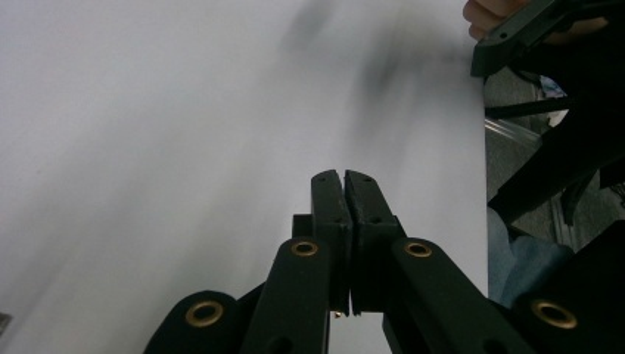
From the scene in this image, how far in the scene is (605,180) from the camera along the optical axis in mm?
1101

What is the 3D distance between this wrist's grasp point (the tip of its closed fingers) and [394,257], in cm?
4.6

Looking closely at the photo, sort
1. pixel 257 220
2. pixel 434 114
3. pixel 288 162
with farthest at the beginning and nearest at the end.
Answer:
pixel 434 114, pixel 288 162, pixel 257 220

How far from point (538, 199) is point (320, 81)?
380mm

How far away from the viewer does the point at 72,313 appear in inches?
5.51

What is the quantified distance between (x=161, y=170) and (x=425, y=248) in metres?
0.157

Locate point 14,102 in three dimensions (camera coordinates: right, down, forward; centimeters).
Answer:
(-16.5, -4.1, 17.5)

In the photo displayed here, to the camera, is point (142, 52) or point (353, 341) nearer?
point (353, 341)

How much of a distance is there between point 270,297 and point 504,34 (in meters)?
0.157

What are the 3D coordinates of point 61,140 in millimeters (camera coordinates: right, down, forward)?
(-137, -20, 172)

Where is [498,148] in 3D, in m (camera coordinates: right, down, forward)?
(0.762, -0.119, 1.302)

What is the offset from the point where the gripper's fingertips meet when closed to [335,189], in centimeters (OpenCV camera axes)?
(-0.3, -0.4, -1.7)

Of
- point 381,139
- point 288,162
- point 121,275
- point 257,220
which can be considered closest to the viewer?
point 121,275

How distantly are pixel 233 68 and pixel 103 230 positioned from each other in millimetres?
134

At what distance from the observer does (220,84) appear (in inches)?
8.59

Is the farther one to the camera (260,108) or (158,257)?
(260,108)

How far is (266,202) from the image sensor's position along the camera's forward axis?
18.8cm

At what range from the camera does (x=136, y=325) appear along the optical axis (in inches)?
5.68

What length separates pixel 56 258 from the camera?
0.147 m

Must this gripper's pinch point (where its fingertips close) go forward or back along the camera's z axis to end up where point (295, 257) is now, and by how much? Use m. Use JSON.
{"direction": "back", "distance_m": 0.045}

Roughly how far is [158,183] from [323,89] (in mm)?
134

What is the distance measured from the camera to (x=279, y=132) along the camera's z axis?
0.701 ft

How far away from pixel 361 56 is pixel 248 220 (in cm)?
17.4

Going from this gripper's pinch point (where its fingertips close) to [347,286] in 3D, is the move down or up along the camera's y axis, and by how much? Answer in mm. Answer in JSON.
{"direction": "down", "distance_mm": 21}

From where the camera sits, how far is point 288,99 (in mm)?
228

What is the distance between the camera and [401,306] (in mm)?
69

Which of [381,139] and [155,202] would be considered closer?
[155,202]
